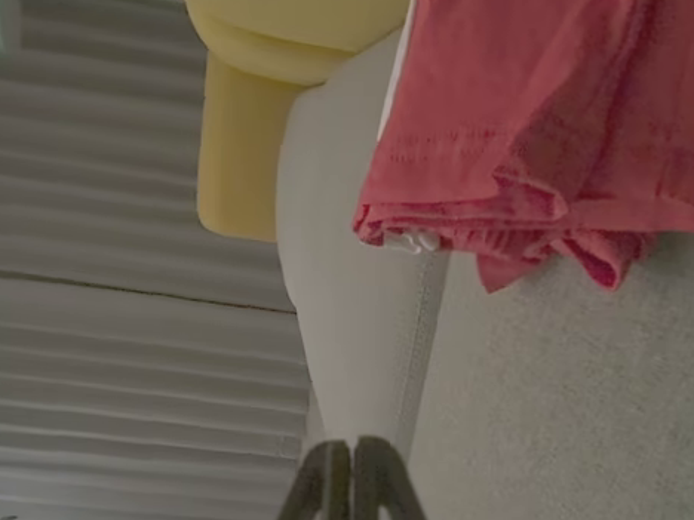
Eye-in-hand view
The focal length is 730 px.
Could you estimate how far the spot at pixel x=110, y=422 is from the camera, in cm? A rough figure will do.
401 centimeters
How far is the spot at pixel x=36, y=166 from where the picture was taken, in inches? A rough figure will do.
149 inches
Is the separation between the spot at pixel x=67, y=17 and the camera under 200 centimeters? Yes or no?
no
